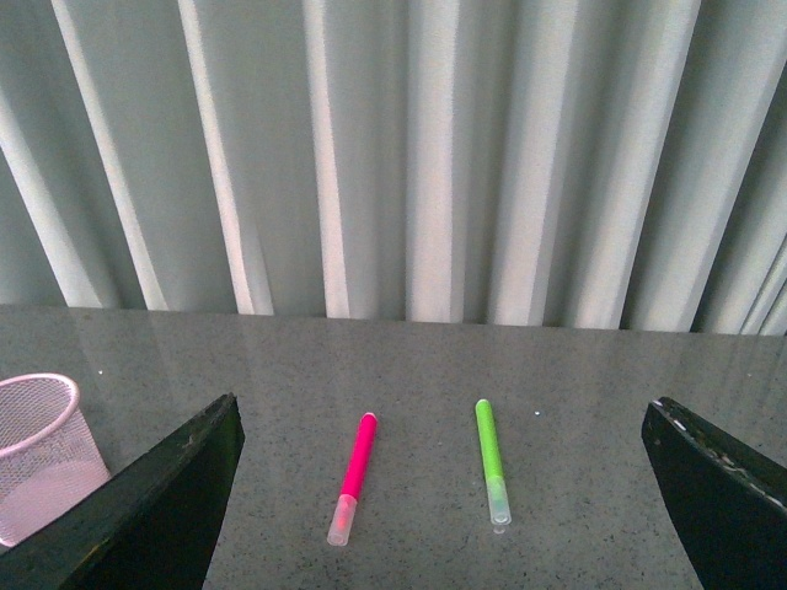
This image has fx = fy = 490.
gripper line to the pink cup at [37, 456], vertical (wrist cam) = down 18.5 cm
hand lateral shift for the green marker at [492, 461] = right 7.6 cm
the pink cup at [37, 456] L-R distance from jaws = left 24.9 cm
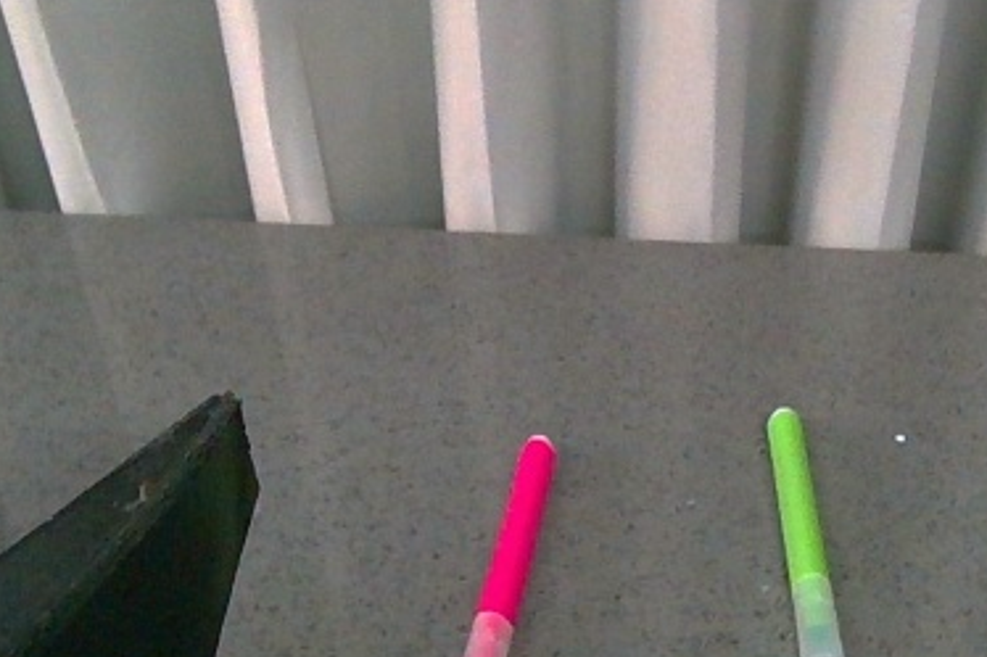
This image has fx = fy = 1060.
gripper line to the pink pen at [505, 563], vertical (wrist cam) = down 26.0 cm
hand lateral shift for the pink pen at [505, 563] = left 3.8 cm
